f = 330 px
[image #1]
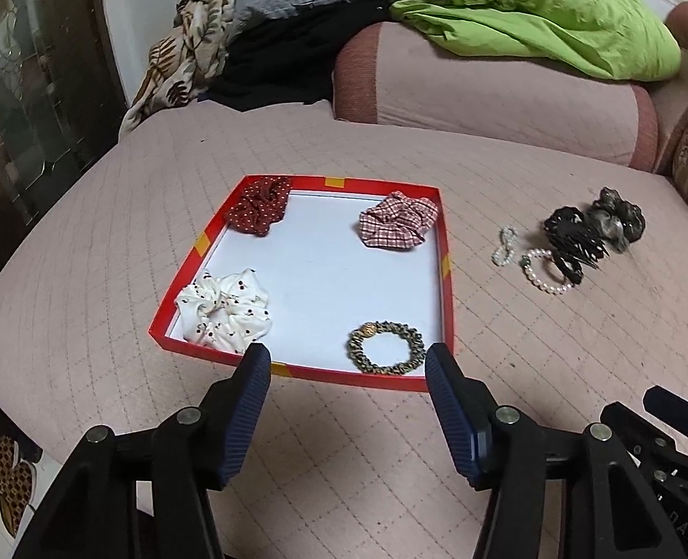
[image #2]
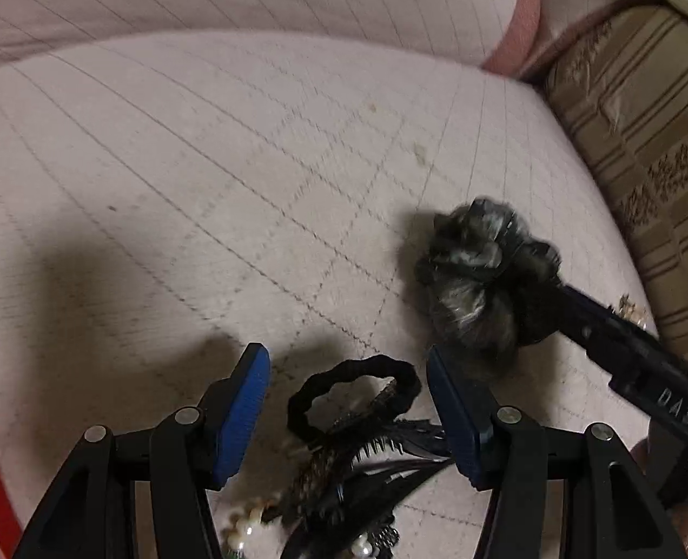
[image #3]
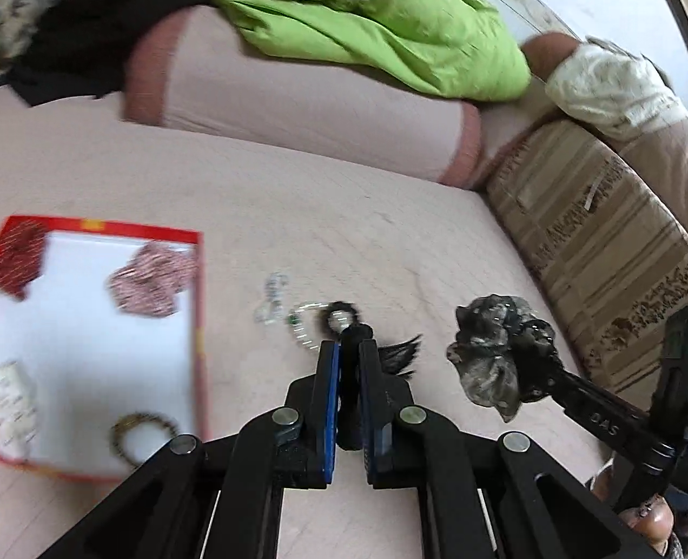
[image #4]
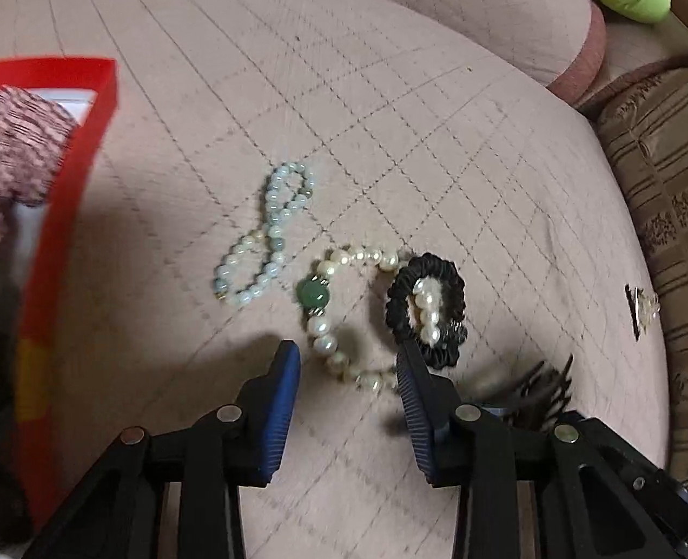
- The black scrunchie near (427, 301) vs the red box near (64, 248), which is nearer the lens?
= red box
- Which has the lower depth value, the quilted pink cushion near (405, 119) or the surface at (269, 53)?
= surface at (269, 53)
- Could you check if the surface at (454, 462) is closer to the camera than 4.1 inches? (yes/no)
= Yes.
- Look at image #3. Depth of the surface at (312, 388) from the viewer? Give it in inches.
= 3.7
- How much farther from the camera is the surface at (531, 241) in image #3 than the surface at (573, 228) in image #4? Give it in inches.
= 15.8
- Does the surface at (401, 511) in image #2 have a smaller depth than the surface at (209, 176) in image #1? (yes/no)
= Yes.
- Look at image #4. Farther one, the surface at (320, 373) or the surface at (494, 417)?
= surface at (320, 373)
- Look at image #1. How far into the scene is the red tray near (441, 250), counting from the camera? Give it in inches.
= 13.5
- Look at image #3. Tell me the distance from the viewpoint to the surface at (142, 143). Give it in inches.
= 17.2
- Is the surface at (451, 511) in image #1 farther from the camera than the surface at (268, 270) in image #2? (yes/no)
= Yes.
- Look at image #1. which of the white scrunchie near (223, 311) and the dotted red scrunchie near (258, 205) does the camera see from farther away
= dotted red scrunchie
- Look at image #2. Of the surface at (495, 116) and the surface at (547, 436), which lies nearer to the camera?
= surface at (547, 436)
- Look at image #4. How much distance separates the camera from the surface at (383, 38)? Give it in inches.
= 9.0
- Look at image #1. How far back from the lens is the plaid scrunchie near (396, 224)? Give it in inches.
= 14.0
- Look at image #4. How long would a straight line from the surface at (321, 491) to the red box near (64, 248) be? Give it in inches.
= 5.5
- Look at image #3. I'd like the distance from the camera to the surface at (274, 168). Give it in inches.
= 20.7
